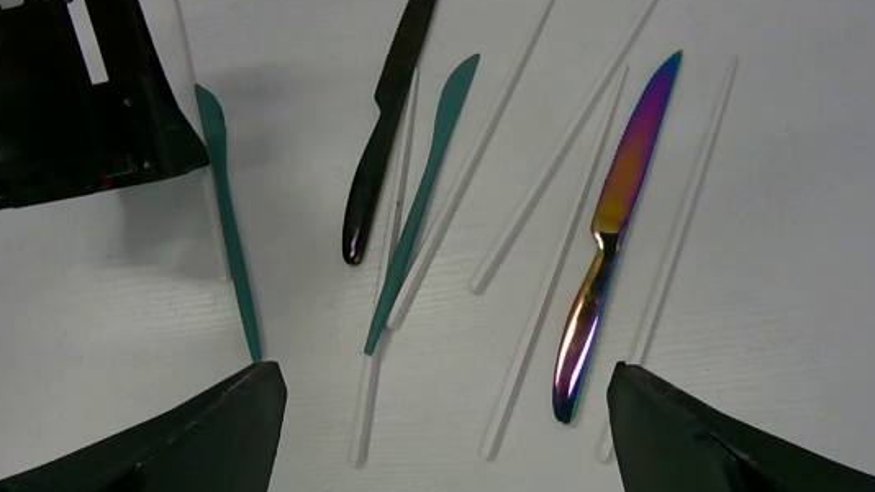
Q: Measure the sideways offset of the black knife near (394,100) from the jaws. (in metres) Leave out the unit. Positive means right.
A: -0.030
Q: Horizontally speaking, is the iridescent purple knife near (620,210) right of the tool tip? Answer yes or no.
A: yes
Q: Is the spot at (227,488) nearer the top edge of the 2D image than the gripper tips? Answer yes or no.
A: no
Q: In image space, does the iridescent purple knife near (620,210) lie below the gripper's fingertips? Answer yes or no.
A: no
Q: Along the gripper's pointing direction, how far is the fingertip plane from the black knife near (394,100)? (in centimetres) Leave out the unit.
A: 25.1
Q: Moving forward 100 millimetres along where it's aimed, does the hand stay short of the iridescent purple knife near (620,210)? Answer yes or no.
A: yes
